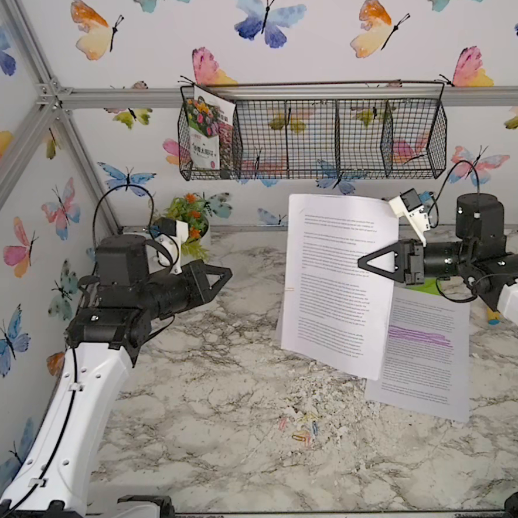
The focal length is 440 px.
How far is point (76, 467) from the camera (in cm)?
42.2
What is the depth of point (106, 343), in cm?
51.3
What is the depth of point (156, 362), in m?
0.975
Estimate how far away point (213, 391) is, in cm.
93.6
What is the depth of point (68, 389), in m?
0.472
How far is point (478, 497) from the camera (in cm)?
80.3
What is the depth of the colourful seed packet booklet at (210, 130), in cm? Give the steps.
Edges: (210, 91), (210, 169)
Real size ≈ 15.5 cm
Apparent size = 169 − 91 = 78 px
Depth = focal length × real size ÷ apparent size = 440 × 15.5 ÷ 78 = 87.4 cm
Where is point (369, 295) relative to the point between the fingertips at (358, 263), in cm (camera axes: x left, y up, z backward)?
-1.9, -5.1, -0.2
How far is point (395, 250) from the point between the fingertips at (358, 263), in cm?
6.7
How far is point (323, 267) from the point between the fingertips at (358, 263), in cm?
7.6
